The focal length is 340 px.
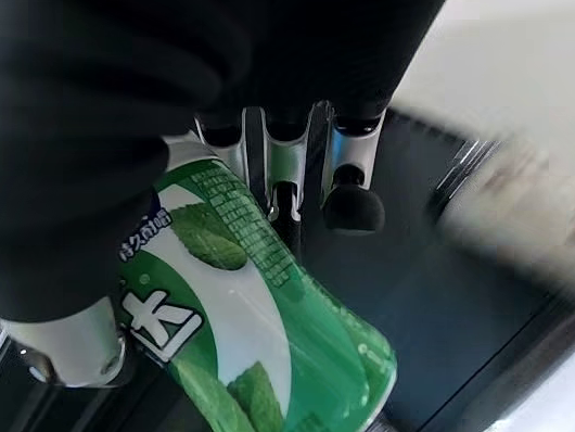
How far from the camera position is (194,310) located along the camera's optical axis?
84 mm

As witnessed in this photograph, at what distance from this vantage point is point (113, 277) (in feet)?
0.226

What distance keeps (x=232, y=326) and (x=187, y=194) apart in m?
0.039

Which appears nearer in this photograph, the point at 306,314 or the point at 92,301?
the point at 92,301

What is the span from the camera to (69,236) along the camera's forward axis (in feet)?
0.178

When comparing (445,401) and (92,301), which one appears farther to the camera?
(445,401)

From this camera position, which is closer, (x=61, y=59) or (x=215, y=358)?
(x=61, y=59)

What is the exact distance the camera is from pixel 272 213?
150 mm

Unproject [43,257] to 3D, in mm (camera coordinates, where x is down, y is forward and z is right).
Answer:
(7, 54, -42)

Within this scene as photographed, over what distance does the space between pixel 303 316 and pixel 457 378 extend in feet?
1.381

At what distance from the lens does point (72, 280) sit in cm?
6.0

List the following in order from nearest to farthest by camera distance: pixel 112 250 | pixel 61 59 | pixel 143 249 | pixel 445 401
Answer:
1. pixel 61 59
2. pixel 112 250
3. pixel 143 249
4. pixel 445 401

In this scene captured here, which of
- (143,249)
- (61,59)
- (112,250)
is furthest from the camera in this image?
(143,249)

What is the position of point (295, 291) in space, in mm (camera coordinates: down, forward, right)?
(21, 92, 2)

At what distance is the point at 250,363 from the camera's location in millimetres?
83

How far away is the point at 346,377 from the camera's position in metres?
0.086

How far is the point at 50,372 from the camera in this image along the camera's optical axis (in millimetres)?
71

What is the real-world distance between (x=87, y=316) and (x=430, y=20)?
8.6 centimetres

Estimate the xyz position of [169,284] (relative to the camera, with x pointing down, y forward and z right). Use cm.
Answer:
(1.8, 8.5, -3.1)

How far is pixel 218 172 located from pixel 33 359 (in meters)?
0.068

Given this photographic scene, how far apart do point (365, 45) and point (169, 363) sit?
83 millimetres

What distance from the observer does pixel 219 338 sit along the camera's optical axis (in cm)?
8.3
